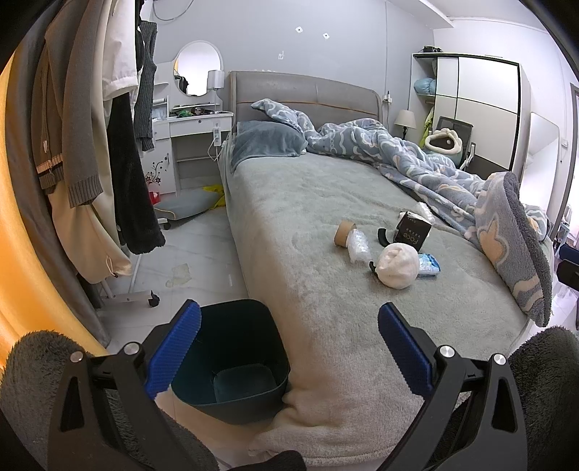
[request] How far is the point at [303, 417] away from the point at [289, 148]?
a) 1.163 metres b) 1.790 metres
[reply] a
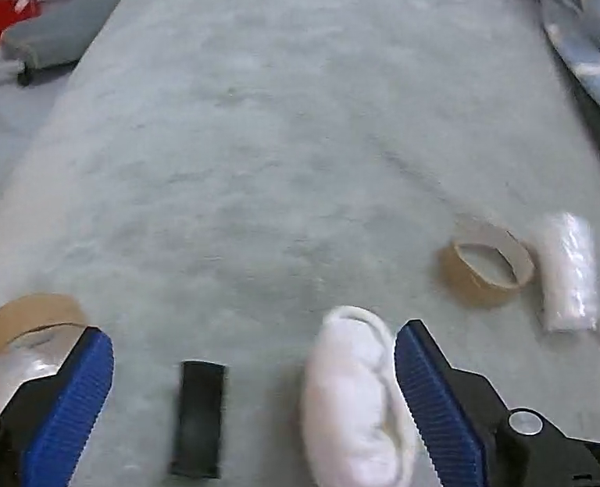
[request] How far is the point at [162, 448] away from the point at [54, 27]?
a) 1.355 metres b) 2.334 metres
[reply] a
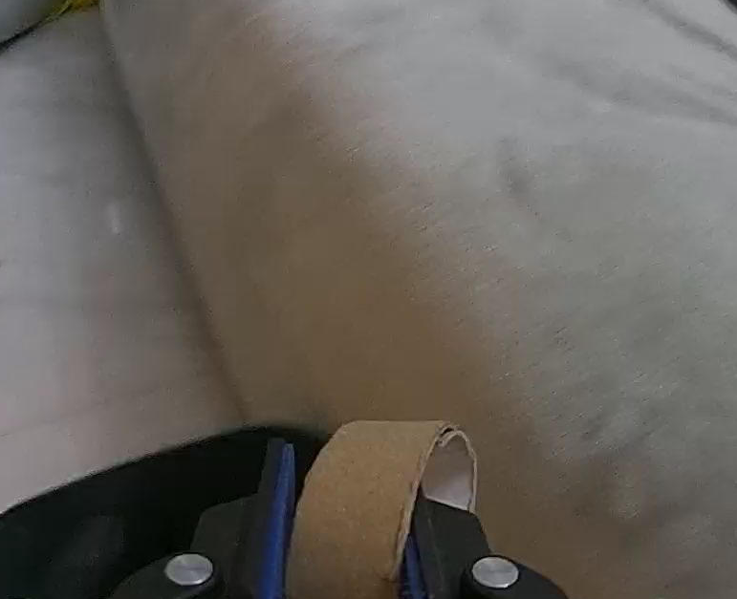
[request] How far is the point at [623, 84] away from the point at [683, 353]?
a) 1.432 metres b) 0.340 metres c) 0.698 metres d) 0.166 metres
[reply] d
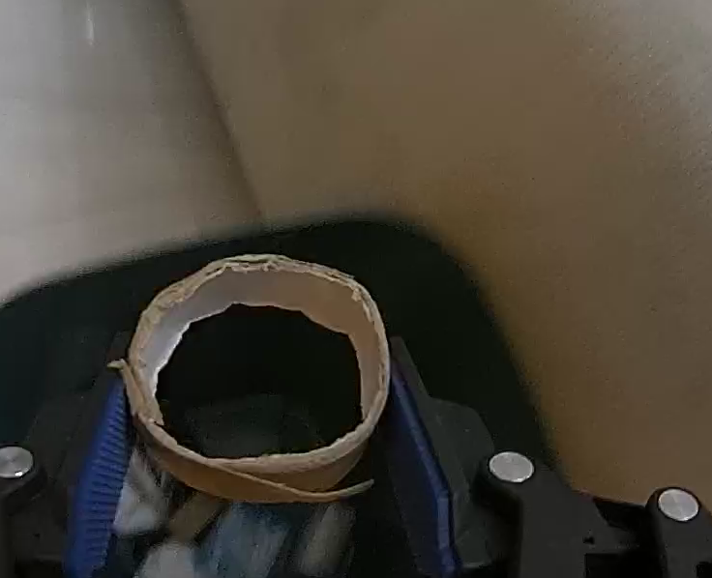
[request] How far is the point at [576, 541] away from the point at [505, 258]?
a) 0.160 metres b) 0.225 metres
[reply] a
